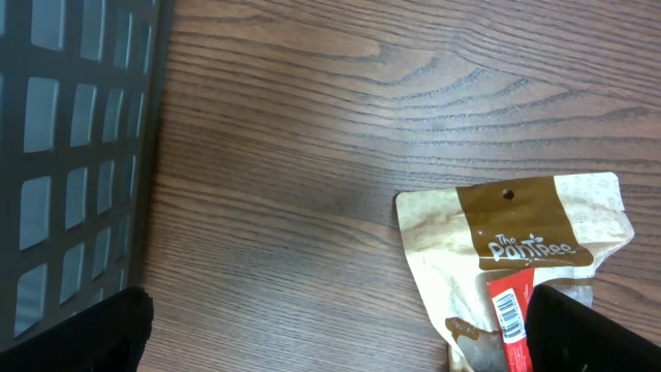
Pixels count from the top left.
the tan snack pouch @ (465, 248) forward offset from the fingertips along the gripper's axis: 4.5 in.
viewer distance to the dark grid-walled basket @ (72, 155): 5.6 in.
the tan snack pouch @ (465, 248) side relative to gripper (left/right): Right.
